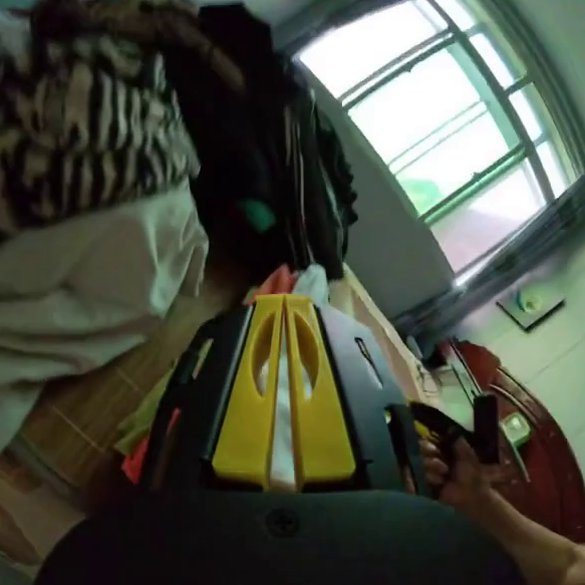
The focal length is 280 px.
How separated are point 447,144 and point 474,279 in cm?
141.2

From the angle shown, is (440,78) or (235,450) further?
(440,78)

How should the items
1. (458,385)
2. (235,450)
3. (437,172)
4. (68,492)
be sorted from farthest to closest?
(437,172) → (458,385) → (68,492) → (235,450)

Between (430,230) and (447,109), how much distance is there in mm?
1227

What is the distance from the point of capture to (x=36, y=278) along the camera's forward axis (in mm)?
152

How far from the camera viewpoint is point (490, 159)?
2.32 metres

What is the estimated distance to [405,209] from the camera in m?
2.52

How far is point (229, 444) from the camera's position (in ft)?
0.21

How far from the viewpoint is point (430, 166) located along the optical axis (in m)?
2.45

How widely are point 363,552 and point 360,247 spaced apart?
8.993 ft

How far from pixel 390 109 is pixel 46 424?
2.98 metres

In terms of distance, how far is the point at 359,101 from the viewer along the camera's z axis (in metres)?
2.20

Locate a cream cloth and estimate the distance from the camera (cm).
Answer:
(47,295), 16.7 cm

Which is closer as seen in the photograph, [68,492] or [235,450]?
[235,450]

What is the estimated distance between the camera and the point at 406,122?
7.484 feet

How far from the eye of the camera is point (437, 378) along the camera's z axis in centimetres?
216.7

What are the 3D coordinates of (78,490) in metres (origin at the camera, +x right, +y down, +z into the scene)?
(-0.200, 0.185, 0.179)

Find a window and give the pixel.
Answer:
(448,132)

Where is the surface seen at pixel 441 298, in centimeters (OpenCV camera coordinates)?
(158.3, 5.3, 280.1)
